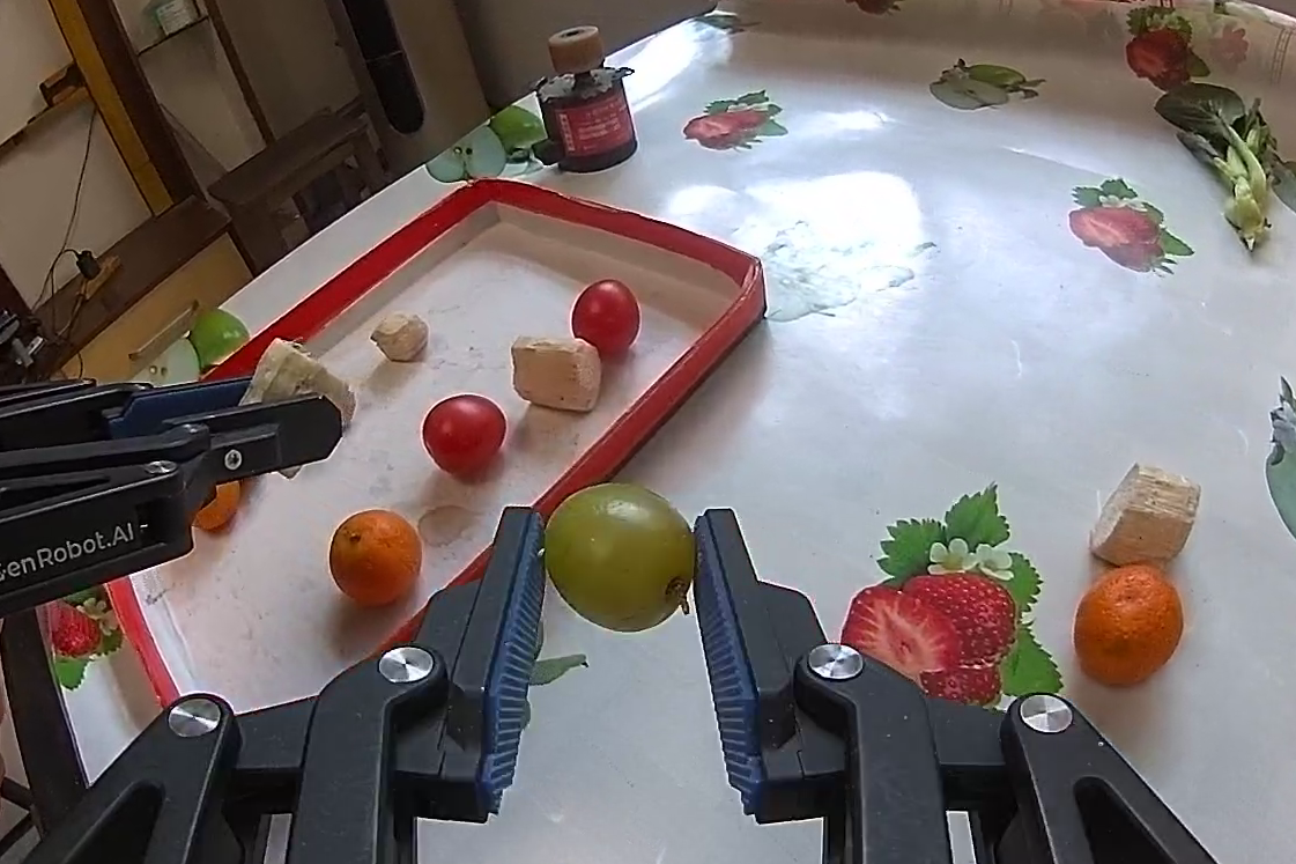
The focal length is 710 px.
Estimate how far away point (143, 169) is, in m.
1.74
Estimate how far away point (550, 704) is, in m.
0.21
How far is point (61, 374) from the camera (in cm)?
136.8
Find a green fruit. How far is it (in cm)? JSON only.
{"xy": [621, 556], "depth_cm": 11.1}
